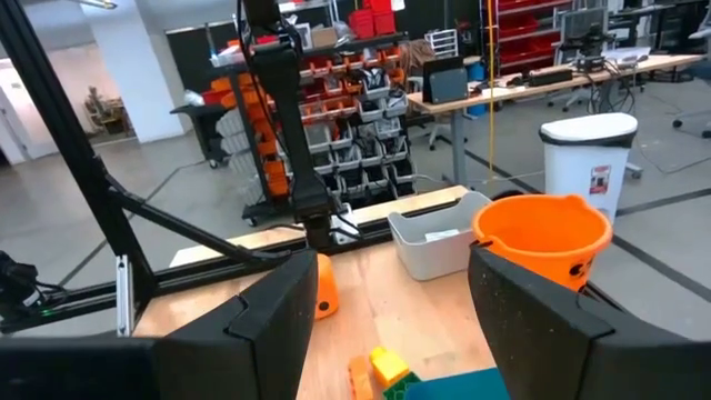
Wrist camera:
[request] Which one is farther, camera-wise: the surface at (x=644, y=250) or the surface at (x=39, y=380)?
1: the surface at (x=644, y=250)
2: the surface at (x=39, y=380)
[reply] 1
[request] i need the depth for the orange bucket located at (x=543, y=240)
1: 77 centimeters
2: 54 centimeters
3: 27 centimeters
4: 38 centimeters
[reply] 2
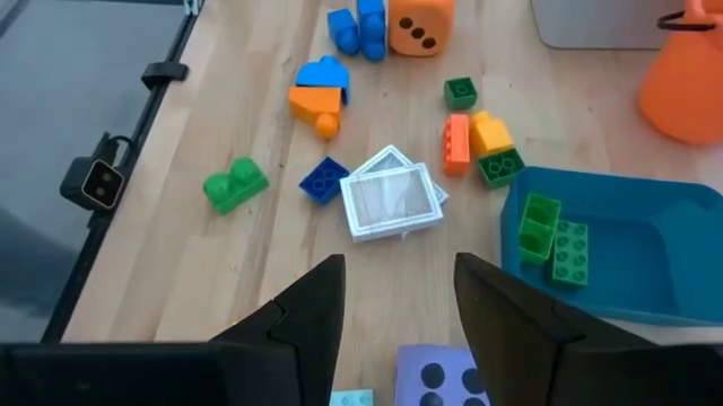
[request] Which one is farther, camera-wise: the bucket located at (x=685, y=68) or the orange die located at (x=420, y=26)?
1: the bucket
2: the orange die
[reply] 2
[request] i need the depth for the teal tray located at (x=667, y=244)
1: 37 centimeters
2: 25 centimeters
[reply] 1
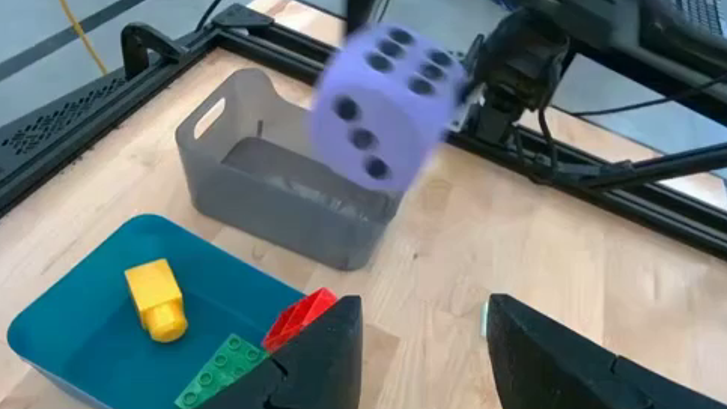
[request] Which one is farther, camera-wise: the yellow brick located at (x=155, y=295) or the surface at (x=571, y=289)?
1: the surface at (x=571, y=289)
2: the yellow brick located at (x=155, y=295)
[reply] 1
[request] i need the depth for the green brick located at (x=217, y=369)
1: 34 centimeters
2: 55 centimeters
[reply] 1
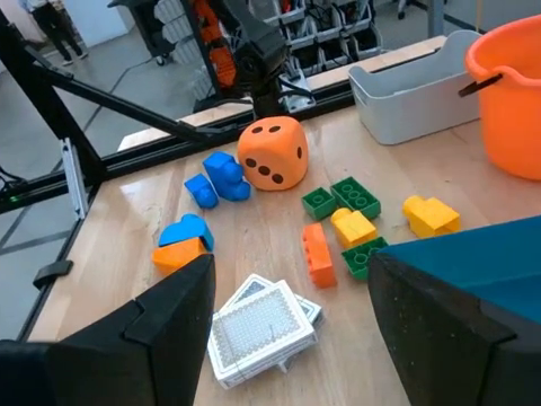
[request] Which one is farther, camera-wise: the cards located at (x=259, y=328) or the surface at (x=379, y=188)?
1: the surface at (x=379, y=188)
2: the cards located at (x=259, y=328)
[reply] 1
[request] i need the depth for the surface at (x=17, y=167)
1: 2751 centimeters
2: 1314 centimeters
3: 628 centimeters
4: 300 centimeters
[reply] 4
